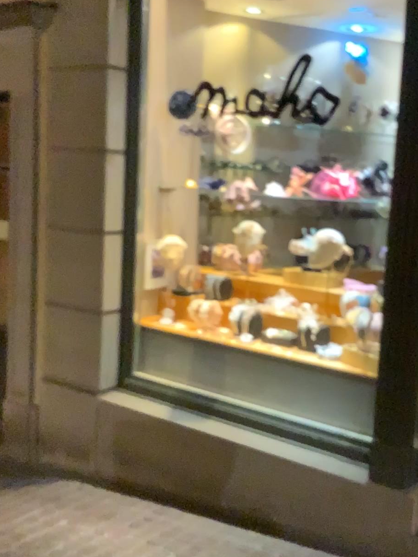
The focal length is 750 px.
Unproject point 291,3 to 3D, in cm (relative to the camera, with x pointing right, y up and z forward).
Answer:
(48, 161, 429)

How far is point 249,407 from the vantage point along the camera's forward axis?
162 inches

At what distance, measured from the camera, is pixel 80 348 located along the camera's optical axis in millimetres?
4610

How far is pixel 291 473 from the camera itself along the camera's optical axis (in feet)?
11.9

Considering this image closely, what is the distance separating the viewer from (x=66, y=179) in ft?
14.9

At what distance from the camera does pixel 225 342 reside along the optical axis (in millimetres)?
4272

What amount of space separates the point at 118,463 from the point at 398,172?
240 cm

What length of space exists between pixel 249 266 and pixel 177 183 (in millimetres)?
719

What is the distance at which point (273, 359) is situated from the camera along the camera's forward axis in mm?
4099

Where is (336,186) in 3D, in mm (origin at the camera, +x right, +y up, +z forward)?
(688, 497, 3989)

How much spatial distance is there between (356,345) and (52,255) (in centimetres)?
198

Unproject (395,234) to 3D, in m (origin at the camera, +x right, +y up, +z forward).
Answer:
(0.81, 0.19, 3.22)

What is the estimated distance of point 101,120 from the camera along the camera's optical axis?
14.2 ft

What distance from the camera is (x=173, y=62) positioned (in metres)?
4.65

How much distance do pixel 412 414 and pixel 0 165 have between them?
3.03 m

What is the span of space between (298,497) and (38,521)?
1.34 m

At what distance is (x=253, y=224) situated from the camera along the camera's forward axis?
4.78m
